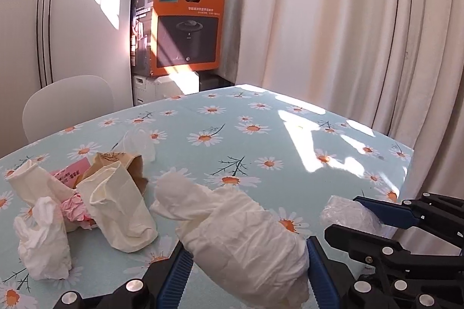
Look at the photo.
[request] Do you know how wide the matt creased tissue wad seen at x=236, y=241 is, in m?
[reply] My estimate is 0.039 metres.
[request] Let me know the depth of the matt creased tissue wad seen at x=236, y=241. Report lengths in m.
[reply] Its depth is about 0.093 metres.
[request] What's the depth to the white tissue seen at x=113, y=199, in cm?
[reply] Roughly 17.0 centimetres from the viewpoint.
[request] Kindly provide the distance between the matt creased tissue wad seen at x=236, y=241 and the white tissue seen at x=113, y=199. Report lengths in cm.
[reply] It's about 13.0 centimetres.
